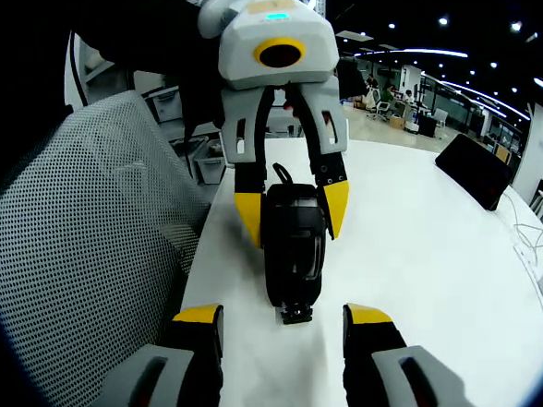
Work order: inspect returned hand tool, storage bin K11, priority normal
Compare point column 146, row 300 with point column 158, row 169: which one is closer to the camera? Reply in plain English. Point column 146, row 300 is closer.
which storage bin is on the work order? The storage bin is K11.
Work out how far point column 283, row 126 is from the camera's viewpoint. (Unit: centimeters) A rough figure will do. Reply in plain English. Estimated at 96 cm.
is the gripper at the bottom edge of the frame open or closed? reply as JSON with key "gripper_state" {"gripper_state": "open"}
Which is farther out, point column 181, row 251 or the tape measure at pixel column 293, row 242? Reply in plain English. It's point column 181, row 251.
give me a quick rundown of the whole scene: Two grippers with yellow-tipped fingers face each other over a white table, and the far one is holding a black object with a small loop on it. A dark flat device and a white cable are on the right, with a grey mesh surface on the left. Behind the table is an indoor workspace with people, chairs and ceiling lights.
what depth is point column 413, row 296 at
(Unit: centimeters) A rough figure will do. Reply in plain English. Point column 413, row 296 sits about 14 cm away.
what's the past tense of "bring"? The past tense of "bring" is "brought".
